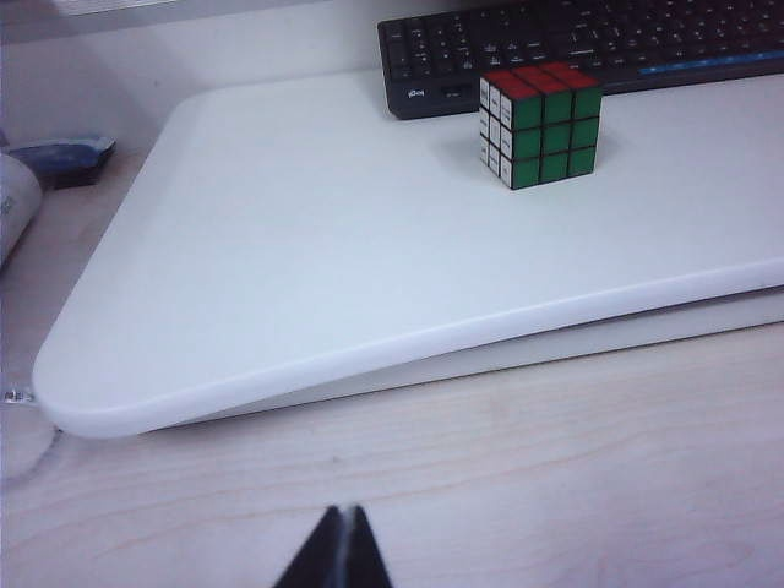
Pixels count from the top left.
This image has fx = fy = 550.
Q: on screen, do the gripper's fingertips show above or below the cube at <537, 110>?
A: below
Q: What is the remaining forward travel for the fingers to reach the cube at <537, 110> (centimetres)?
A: 27.8 centimetres
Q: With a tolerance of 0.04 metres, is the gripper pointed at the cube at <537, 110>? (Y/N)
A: N
